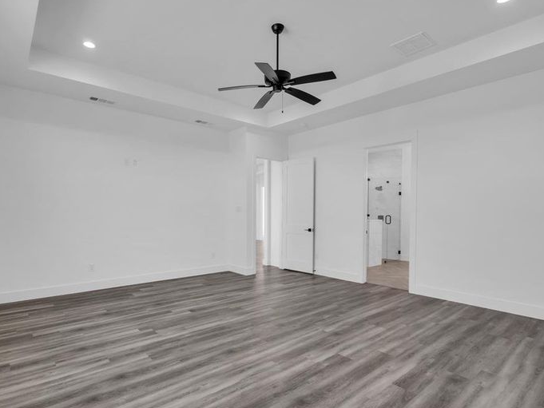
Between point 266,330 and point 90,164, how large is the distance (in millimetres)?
3896

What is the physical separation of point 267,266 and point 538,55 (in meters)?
5.87

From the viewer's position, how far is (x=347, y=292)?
521 centimetres

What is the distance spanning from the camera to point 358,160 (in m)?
5.98

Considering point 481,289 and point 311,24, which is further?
point 481,289

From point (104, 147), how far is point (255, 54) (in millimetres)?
3002

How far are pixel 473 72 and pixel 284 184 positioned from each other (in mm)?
4018

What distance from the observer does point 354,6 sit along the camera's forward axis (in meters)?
3.22

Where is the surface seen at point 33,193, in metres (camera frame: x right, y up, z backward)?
(-3.55, 0.15, -4.44)

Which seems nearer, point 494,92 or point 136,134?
point 494,92

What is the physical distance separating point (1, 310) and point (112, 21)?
3.88 meters

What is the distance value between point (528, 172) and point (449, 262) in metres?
1.56

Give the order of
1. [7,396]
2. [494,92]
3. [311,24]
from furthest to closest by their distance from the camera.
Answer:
[494,92] > [311,24] > [7,396]

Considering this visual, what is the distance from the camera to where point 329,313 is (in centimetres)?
414

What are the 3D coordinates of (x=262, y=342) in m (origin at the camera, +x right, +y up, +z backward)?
(-0.10, -1.40, -3.16)

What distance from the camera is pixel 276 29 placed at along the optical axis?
350 centimetres

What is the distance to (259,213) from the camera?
1390 cm

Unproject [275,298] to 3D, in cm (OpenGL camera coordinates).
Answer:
(5, -144, -480)

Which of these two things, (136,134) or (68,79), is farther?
(136,134)

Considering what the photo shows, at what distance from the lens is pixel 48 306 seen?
412cm

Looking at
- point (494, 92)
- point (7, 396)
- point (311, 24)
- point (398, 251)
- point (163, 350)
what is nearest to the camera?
point (7, 396)

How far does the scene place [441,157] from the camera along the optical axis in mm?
4960

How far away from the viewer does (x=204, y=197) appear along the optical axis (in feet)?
21.3
